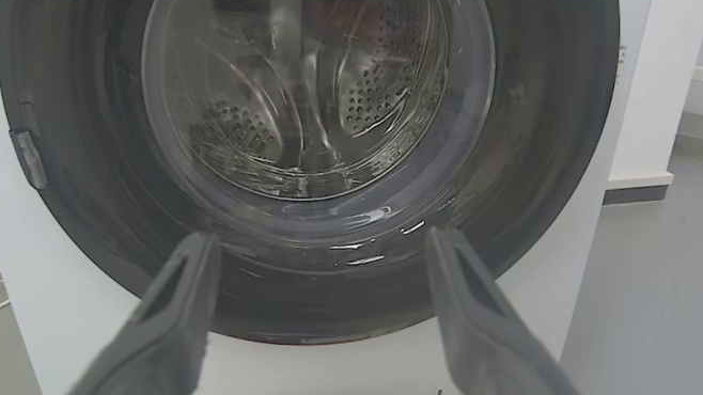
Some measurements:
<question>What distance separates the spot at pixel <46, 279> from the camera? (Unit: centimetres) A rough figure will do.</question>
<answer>approximately 48 centimetres</answer>
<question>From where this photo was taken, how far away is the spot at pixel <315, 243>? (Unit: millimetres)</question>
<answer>approximately 513 millimetres</answer>
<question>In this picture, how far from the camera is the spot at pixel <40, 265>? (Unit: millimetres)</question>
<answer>approximately 469 millimetres</answer>
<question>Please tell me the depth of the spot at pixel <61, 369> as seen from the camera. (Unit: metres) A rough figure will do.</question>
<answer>approximately 0.52 metres</answer>
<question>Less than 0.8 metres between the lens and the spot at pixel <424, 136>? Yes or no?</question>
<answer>yes</answer>
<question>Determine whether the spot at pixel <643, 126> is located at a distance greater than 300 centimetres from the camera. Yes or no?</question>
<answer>no</answer>
